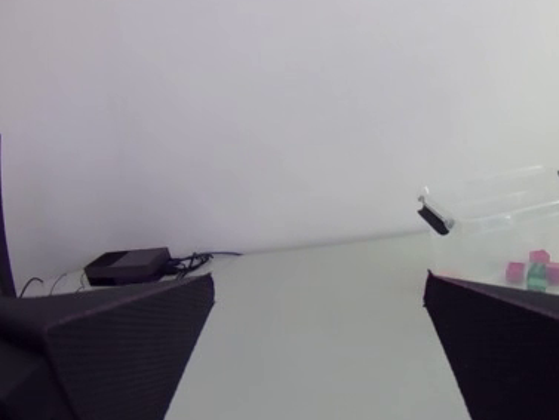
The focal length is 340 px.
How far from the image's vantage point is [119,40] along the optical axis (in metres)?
0.767

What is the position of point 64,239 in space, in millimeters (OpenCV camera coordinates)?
(-768, 111, 1017)

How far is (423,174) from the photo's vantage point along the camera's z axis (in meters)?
0.729

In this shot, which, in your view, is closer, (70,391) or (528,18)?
(70,391)

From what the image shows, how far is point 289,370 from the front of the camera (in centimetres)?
42.3

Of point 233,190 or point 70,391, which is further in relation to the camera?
point 233,190

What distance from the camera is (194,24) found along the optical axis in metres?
0.720

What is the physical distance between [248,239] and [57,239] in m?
0.750

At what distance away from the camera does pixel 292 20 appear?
67.7cm

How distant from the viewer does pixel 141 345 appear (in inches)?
2.67

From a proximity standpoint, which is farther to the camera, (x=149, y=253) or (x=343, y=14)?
(x=149, y=253)

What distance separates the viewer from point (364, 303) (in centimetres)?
53.9

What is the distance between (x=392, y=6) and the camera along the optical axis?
0.624 m

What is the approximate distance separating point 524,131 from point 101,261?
116.6 cm

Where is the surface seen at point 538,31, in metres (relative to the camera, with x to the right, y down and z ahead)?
(0.623, -0.437, 0.552)

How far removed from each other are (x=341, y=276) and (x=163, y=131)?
1.857 ft

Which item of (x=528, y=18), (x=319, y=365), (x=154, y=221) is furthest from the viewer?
(x=154, y=221)

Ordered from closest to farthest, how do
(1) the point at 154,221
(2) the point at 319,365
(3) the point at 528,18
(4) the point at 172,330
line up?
(4) the point at 172,330
(2) the point at 319,365
(3) the point at 528,18
(1) the point at 154,221

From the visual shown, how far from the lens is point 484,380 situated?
6.3 cm

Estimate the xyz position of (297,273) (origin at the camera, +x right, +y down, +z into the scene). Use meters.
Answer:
(0.036, 0.135, 0.702)

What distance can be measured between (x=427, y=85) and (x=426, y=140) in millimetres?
128

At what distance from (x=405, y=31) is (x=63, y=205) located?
1.136 metres

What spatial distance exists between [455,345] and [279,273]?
2.138ft
